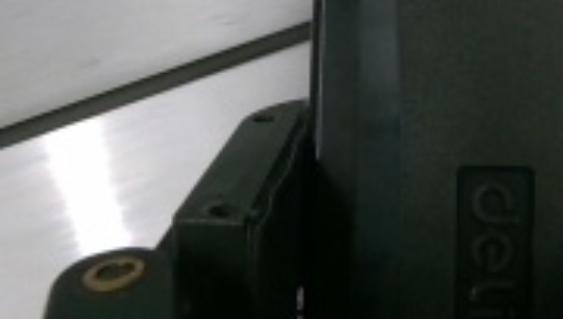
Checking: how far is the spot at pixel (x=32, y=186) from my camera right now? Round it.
In this image, the depth of the spot at pixel (x=32, y=186) is roughly 13 centimetres.
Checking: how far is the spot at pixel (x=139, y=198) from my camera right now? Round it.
In this image, the depth of the spot at pixel (x=139, y=198) is roughly 12 centimetres.
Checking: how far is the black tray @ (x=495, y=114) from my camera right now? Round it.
In this image, the depth of the black tray @ (x=495, y=114) is roughly 7 centimetres.
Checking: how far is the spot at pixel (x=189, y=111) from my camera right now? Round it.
In this image, the depth of the spot at pixel (x=189, y=111) is roughly 12 centimetres.
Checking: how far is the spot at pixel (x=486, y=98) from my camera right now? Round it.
In this image, the depth of the spot at pixel (x=486, y=98) is roughly 7 centimetres.
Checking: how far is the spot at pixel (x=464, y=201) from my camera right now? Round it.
In this image, the depth of the spot at pixel (x=464, y=201) is roughly 7 centimetres.
